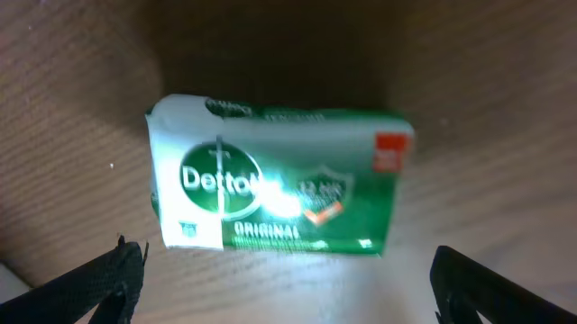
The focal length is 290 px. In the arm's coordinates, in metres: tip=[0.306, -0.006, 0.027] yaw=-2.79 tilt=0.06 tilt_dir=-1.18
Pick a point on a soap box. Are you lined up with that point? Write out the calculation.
Soap box: pixel (274, 194)
Going straight down, the gripper lands at: (285, 245)
Gap right in the image ≈ -0.003 m
Gap up in the image ≈ 0.020 m
Image right, in the arm's axes = (cos(yaw), sin(yaw)) = (cos(-2.79), sin(-2.79)) = (-0.939, -0.344)
Image up, in the arm's axes = (-sin(yaw), cos(yaw)) = (0.344, -0.939)
Move = gap right · image right + gap up · image up = -0.003 · (-0.939, -0.344) + 0.020 · (0.344, -0.939) = (0.010, -0.018) m
Target = tip + move = (0.306, -0.006) + (0.010, -0.018) = (0.316, -0.024) m
Length of the move = √(0.010² + (-0.018)²) = 0.021 m
Lined up (within 0.02 m)? 0.021 ≥ 0.02, so no
